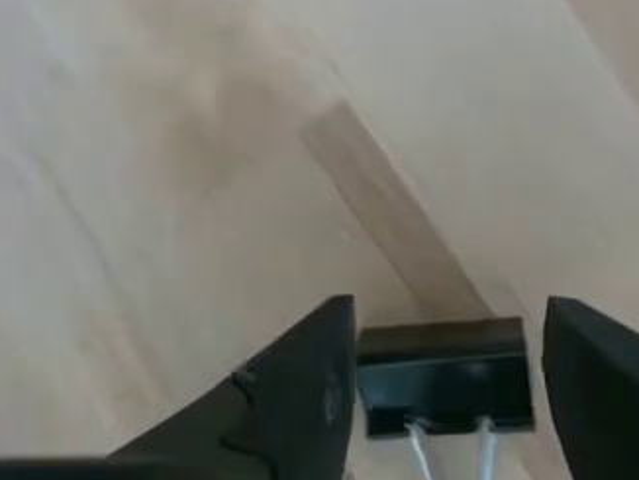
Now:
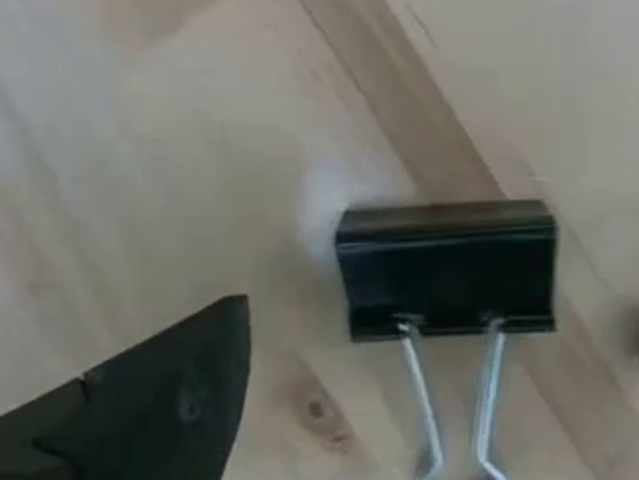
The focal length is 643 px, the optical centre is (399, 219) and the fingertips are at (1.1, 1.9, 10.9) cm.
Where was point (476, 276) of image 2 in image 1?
[468, 385]
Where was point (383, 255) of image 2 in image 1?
[394, 368]
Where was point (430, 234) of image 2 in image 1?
[429, 353]
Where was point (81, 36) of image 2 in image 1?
[157, 200]
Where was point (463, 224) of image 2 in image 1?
[456, 345]
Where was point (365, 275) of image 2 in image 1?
[380, 383]
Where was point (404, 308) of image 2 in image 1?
[412, 411]
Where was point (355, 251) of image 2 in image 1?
[372, 367]
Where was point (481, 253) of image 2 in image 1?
[469, 368]
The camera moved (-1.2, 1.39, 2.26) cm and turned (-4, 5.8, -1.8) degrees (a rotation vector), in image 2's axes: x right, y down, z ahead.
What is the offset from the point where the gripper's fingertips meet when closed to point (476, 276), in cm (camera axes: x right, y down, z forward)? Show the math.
In image 1: (468, 385)
Lens distortion: small
Without the rotation = (468, 385) rotated by (4, -5.8, 1.8) degrees = (398, 338)
Disparity in x = 398 - 476 = -78 px
Pixels from centre = 398 - 399 = -1 px
Depth = (focal length * move right - pixels from centre * move ahead) / disparity = (643 * (-1.2) - (-1) * 2.26) / (-78) = (-771.6 - (-2.26)) / (-78) = -769.34 / (-78) = 9.9 cm
Right of the camera = (x - centre x) * depth / focal length = (476 - 399) * 9.9 / 643 = 1.2 cm
Down from the camera = (y - centre y) * depth / focal length = (276 - 219) * 9.9 / 643 = 0.9 cm
From the fingertips = (right, down, depth) - fingertips = (1.2, 0.9, 9.9) - (1.1, 1.9, 10.9) = (0.1, -1.0, -1.0) cm
Between the fingers? maybe
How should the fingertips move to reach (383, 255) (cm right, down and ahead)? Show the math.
In image 1: (394, 368)
Lens distortion: small
Without the rotation = (394, 368) rotated by (4, -5.8, 1.8) degrees = (325, 321)
Disparity in y = 321 - 255 = 66 px
Pixels from centre = 321 - 219 = 102 px
Depth = (focal length * move down - pixels from centre * move ahead) / disparity = (643 * 1.39 - 102 * 2.26) / 66 = (893.77 - 230.52) / 66 = 663.25 / 66 = 10.0 cm
Right of the camera = (x - centre x) * depth / focal length = (383 - 399) * 10.0 / 643 = -0.2 cm
Down from the camera = (y - centre y) * depth / focal length = (255 - 219) * 10.0 / 643 = 0.6 cm
From the fingertips = (right, down, depth) - fingertips = (-0.2, 0.6, 10.0) - (1.1, 1.9, 10.9) = (-1.3, -1.3, -0.9) cm
Between the fingers? maybe
